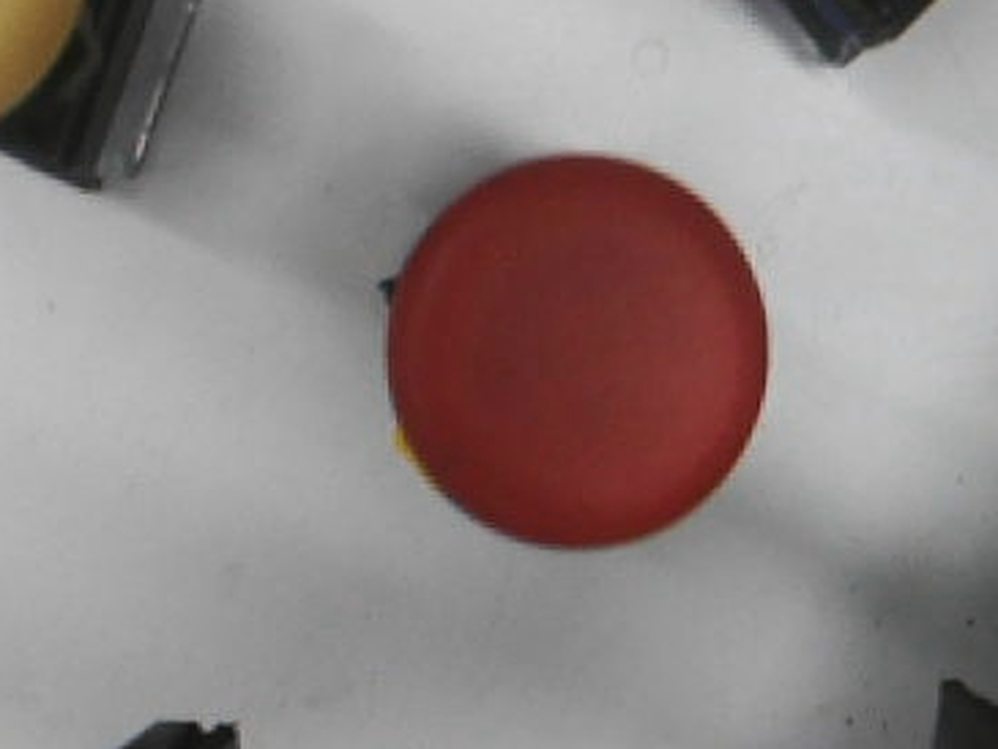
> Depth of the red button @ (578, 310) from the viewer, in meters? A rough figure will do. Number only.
0.13
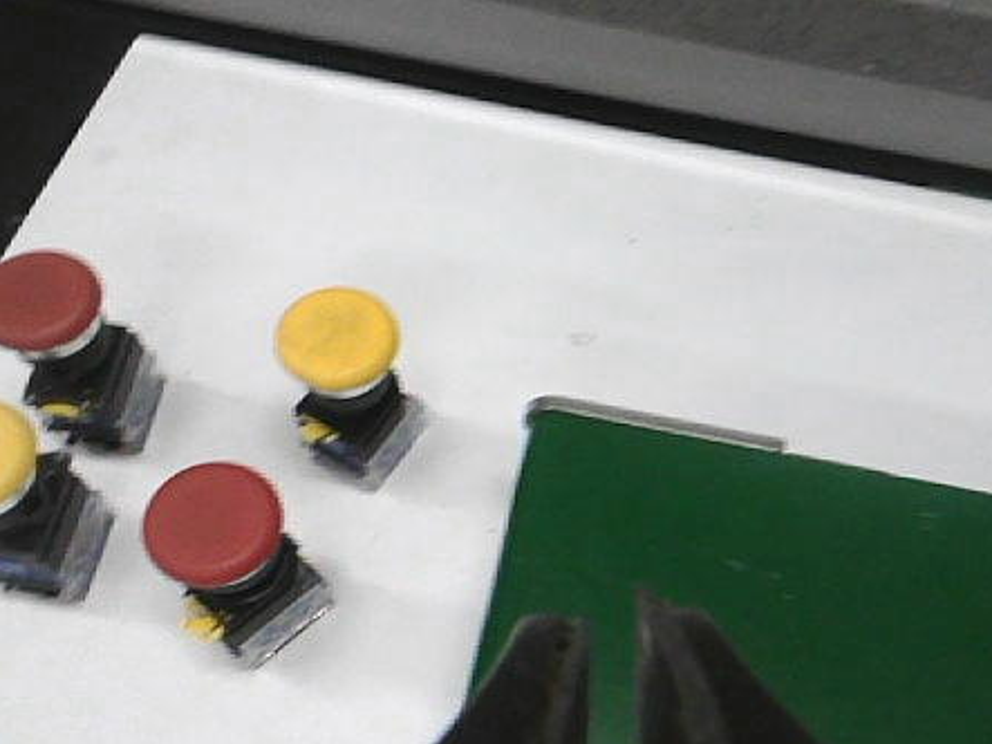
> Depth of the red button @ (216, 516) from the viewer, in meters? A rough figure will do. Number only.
0.31
